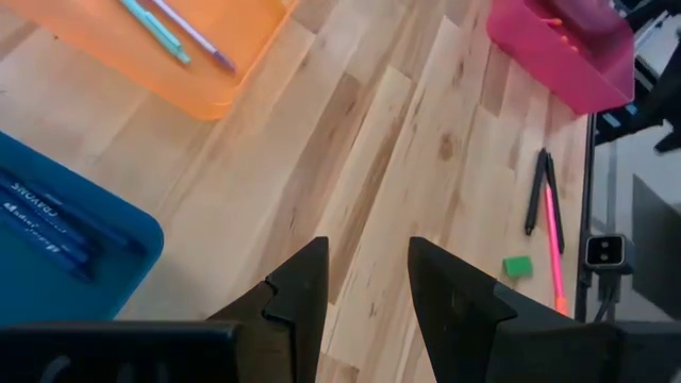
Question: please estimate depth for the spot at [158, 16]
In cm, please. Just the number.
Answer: 30

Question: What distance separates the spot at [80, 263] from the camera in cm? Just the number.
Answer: 23

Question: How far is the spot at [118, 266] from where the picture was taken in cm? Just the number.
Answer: 24

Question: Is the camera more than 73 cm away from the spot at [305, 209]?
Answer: no

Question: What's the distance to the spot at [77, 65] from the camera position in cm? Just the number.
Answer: 27

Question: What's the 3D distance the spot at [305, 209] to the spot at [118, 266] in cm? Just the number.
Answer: 15

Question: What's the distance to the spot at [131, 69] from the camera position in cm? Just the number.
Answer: 28

